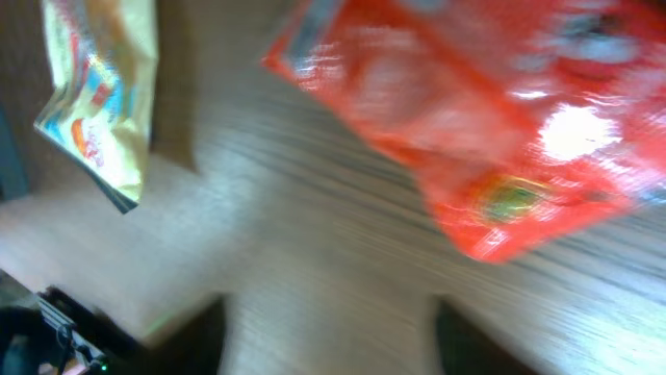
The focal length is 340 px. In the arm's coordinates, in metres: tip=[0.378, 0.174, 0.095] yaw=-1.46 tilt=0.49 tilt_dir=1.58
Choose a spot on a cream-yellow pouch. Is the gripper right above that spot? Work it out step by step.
Cream-yellow pouch: at (100, 31)
Where the gripper would land: (421, 188)
Offset right in the picture ≈ -0.201 m
Offset up in the picture ≈ 0.079 m
Picture right, in the arm's axes = (cos(yaw), sin(yaw)) = (cos(-1.46), sin(-1.46)) = (0.111, -0.994)
Picture up, in the arm's axes = (-sin(yaw), cos(yaw)) = (0.994, 0.111)
Move = offset right × picture right + offset up × picture up = -0.201 × (0.111, -0.994) + 0.079 × (0.994, 0.111) = (0.056, 0.209) m
New position = tip + move = (0.378, 0.174) + (0.056, 0.209) = (0.434, 0.383) m
Length of the move = √(0.056² + 0.209²) = 0.216 m
Lined up (within 0.02 m)? 0.216 ≥ 0.02, so no
